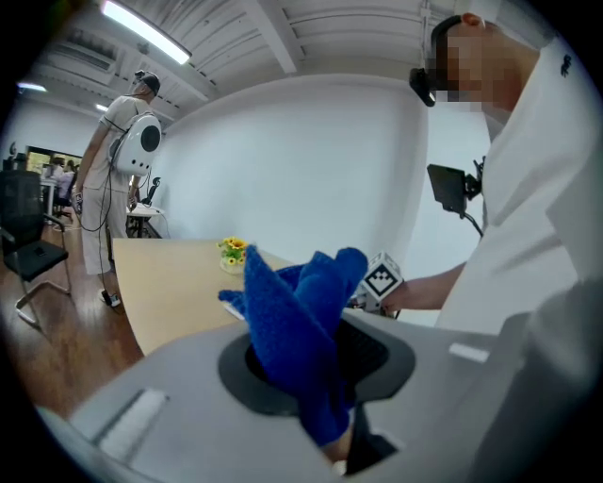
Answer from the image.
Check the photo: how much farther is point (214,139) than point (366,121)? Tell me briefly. Around 0.595 m, I think.
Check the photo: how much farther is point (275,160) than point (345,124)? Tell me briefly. Around 0.220 m, I think.
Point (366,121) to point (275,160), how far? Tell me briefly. approx 0.823 m
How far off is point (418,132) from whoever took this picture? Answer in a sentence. That's 0.743 m.
